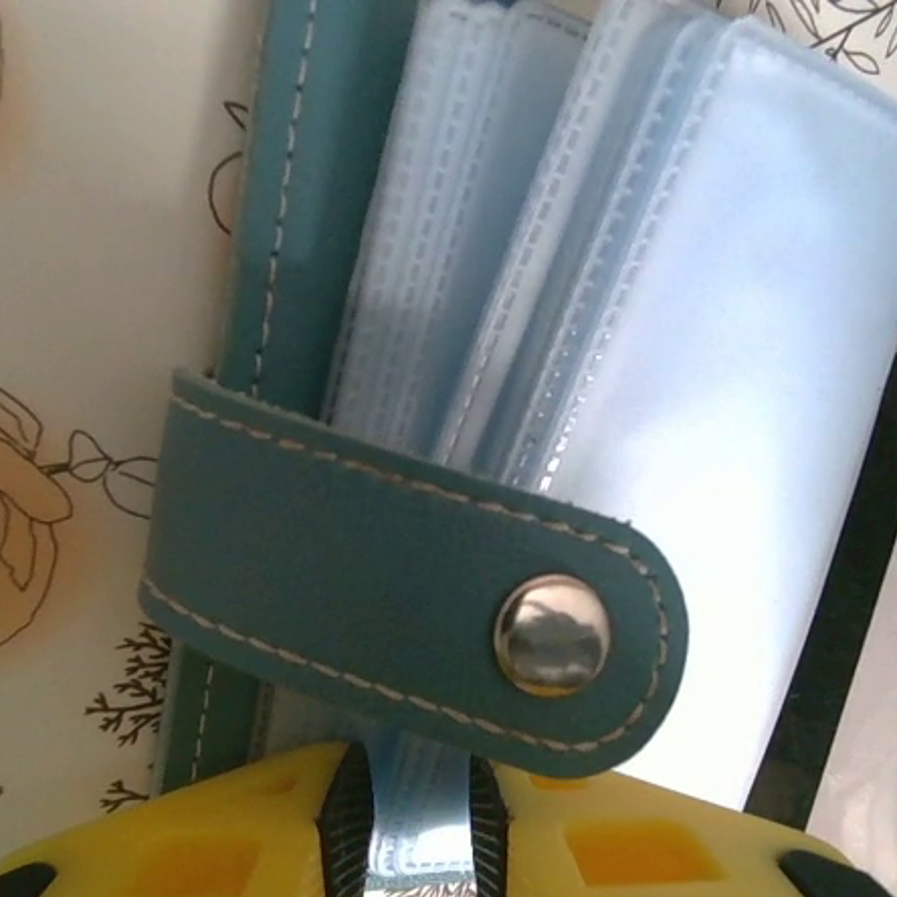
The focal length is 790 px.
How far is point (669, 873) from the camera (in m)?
0.07
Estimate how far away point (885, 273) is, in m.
0.08
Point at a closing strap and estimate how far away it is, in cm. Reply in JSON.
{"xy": [346, 570], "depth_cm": 6.2}
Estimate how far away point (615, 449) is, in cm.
7.6
